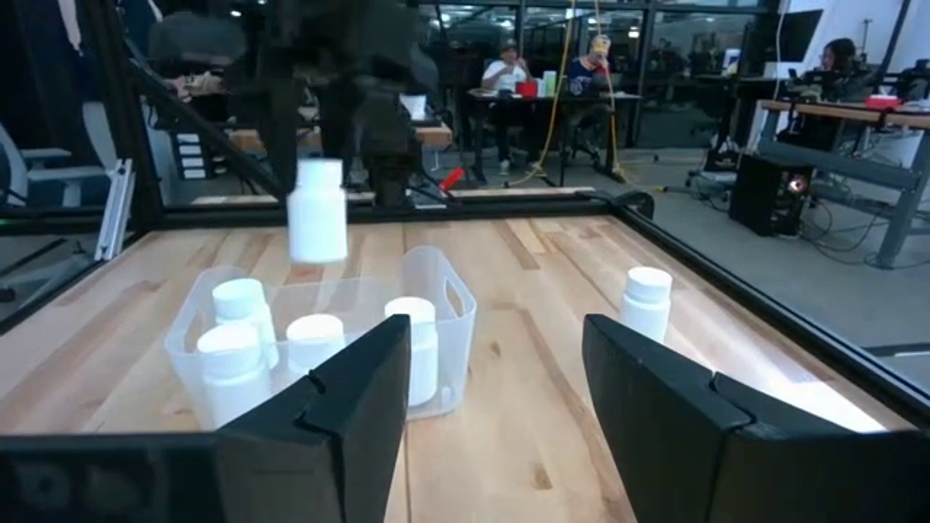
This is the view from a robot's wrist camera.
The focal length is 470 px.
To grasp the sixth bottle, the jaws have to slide right.
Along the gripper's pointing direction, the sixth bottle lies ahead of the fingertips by 26 cm.
